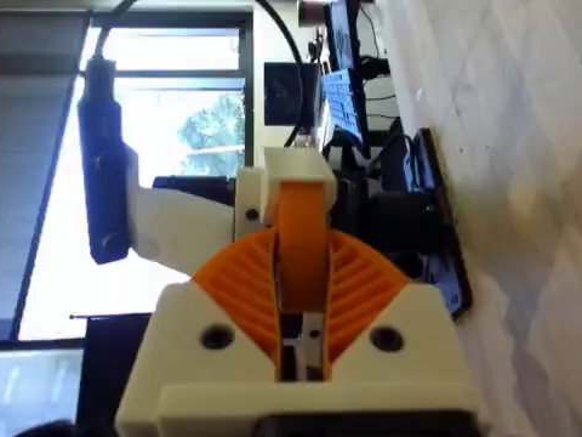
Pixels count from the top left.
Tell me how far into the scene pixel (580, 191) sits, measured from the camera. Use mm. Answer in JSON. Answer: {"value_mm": 248}
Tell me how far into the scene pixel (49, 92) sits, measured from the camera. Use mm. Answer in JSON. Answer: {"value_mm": 1553}
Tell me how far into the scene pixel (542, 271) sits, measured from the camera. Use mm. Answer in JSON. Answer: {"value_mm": 283}
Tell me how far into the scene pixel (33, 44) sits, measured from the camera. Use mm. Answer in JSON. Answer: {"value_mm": 1603}
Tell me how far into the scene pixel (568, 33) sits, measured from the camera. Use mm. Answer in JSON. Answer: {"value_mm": 252}
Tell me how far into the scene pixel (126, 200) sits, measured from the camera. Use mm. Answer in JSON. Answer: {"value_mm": 319}
